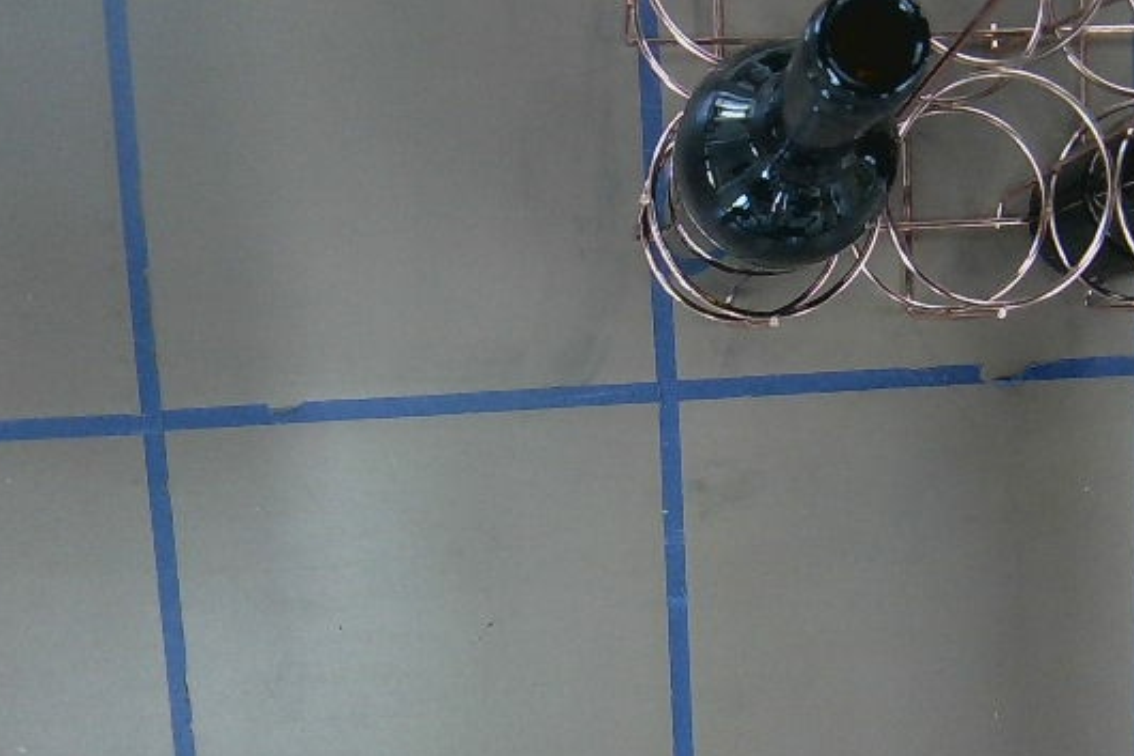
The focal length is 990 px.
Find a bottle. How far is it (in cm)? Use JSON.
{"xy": [784, 152], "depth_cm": 28.0}
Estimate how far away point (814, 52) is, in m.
0.217
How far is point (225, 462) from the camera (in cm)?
47.0
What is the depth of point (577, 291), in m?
0.470
